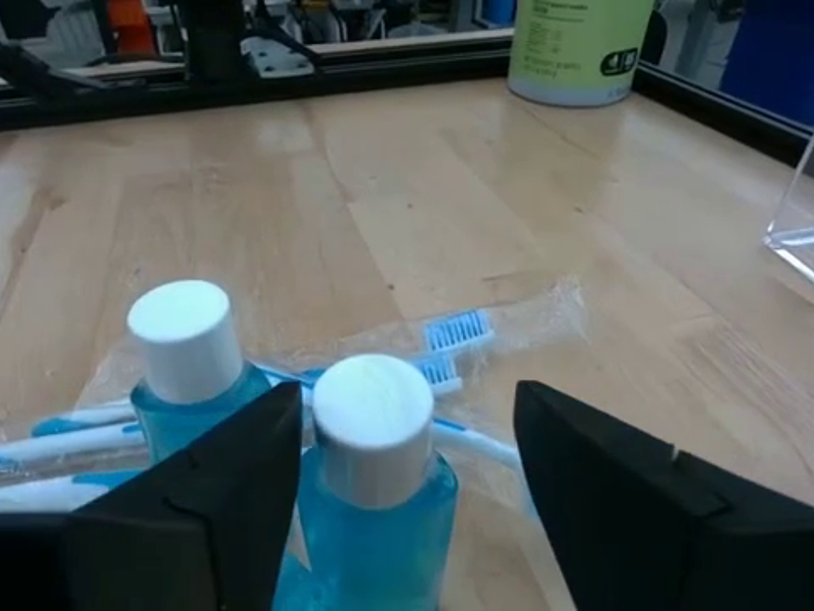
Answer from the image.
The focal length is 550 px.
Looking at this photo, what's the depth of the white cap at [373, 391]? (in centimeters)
10.3 cm

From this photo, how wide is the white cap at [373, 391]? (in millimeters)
20 mm

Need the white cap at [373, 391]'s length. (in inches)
1.1 in

